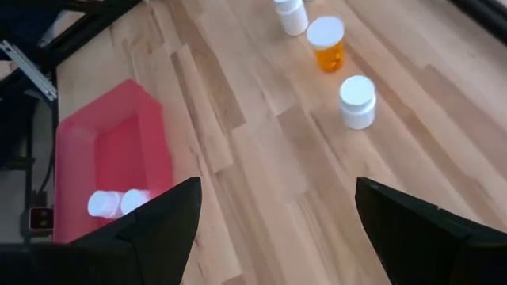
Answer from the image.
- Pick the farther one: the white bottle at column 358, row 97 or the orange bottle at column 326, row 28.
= orange bottle
